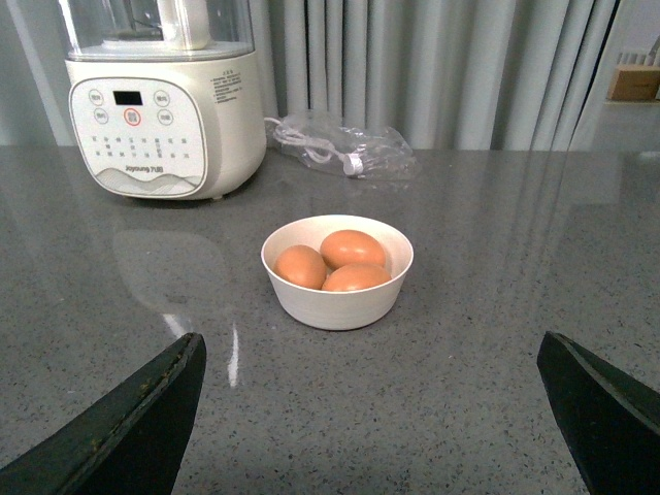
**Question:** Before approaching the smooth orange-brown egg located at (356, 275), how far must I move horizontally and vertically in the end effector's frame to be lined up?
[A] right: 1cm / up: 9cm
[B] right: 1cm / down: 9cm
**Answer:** B

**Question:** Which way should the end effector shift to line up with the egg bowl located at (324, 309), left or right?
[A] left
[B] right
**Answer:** A

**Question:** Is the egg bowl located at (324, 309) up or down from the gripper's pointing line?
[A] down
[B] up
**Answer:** A

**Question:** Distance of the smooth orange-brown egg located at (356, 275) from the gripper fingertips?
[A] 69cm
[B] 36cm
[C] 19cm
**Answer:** C

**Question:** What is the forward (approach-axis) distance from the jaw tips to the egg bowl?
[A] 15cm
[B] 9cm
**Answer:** A

